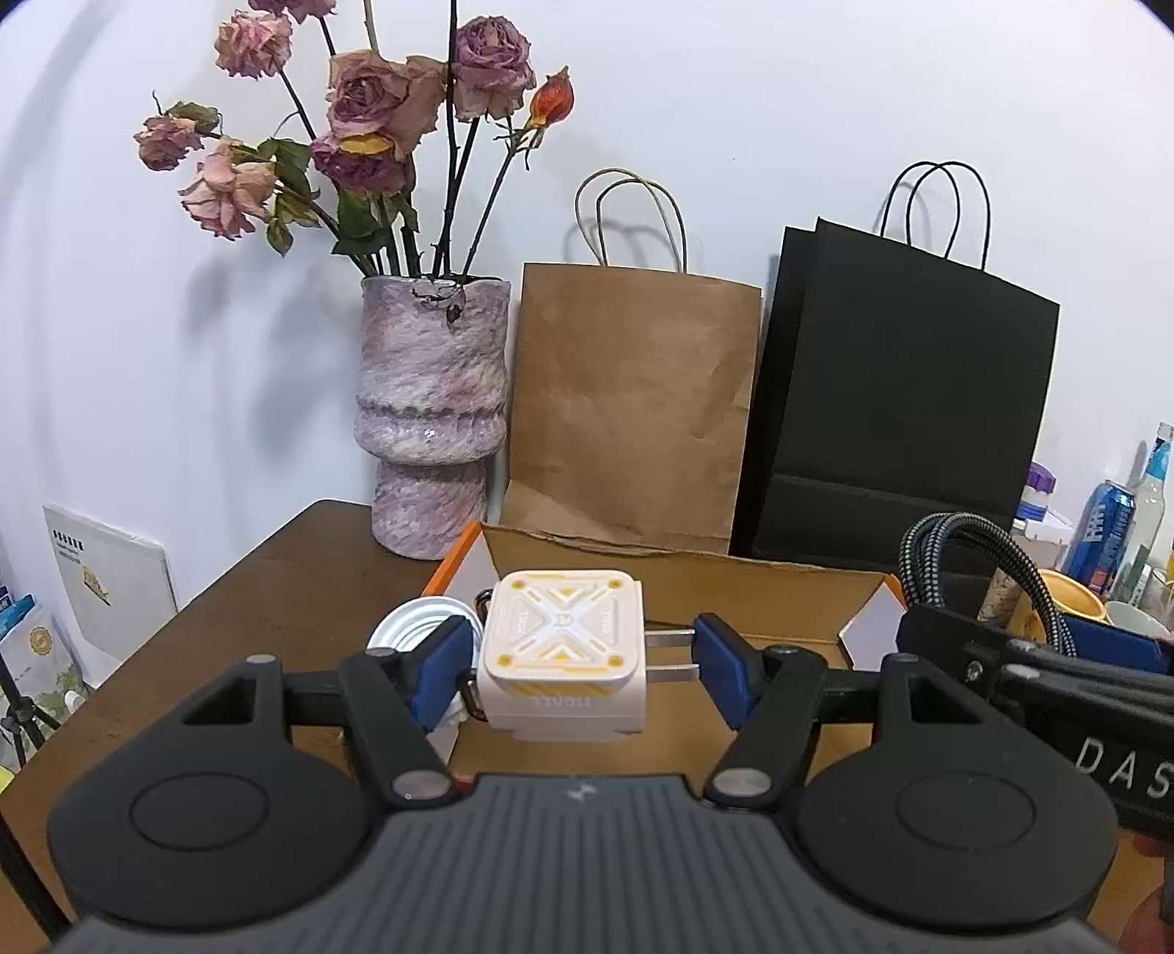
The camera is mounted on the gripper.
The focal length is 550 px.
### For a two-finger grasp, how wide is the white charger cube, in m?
0.040 metres

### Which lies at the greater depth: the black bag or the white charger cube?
the black bag

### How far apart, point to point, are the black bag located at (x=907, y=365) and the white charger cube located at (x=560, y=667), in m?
0.377 metres

